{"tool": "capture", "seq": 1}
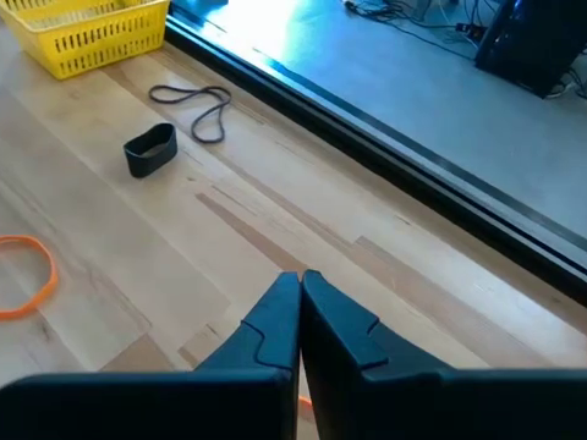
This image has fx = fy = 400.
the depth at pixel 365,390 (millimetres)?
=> ~57 mm
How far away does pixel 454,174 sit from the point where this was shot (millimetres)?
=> ~1794 mm
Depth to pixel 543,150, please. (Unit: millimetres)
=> ~2028 mm
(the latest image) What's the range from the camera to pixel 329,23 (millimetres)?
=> ~2628 mm
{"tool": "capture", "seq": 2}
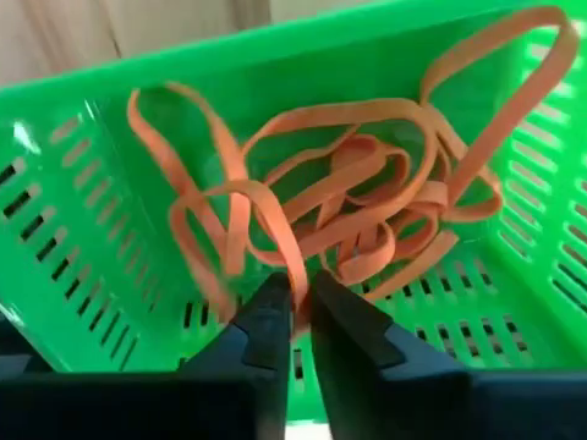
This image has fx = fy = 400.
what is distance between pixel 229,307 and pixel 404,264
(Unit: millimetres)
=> ~67 mm
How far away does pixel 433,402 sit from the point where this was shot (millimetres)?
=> ~44 mm
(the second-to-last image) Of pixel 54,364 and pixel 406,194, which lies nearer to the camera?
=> pixel 54,364
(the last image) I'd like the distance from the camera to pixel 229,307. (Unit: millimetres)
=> ~151 mm
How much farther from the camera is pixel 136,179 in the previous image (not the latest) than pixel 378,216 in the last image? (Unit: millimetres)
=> 192 mm
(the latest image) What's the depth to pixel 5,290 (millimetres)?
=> ~86 mm
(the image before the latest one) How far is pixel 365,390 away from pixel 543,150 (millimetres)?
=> ~2343 mm
